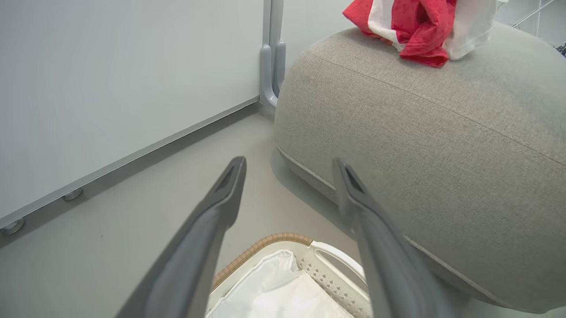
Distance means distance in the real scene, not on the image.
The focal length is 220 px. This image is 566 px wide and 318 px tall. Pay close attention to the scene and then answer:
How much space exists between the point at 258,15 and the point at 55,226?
682 mm

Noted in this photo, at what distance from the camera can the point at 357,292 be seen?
282 millimetres

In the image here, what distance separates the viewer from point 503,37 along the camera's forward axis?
39.4 centimetres

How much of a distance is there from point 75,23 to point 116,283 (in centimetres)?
43.8

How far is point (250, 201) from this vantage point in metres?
0.515

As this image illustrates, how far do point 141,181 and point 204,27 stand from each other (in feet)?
1.303

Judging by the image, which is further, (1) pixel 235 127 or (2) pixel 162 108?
(1) pixel 235 127

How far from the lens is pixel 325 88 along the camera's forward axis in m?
0.354

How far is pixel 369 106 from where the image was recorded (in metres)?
0.318

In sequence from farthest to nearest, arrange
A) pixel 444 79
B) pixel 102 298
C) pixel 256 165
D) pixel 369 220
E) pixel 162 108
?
pixel 256 165, pixel 162 108, pixel 102 298, pixel 444 79, pixel 369 220

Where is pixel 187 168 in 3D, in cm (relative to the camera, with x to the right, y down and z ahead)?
(-25.6, 4.7, 56.7)

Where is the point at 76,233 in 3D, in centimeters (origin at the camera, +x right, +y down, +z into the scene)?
(-42.3, 16.9, 41.3)

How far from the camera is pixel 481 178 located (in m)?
0.259

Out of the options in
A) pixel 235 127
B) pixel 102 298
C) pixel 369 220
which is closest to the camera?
pixel 369 220

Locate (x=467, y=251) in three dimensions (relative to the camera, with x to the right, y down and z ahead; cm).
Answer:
(27.1, 14.8, 30.2)

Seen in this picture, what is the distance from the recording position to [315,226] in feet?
1.597

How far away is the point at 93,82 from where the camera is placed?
1.192 feet

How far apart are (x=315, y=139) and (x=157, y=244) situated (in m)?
0.377

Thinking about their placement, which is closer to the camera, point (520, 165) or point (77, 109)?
point (520, 165)

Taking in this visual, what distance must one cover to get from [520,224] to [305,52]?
1.324 ft

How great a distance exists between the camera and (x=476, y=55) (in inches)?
13.30

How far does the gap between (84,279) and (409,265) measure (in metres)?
0.533

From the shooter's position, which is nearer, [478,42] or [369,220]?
[369,220]
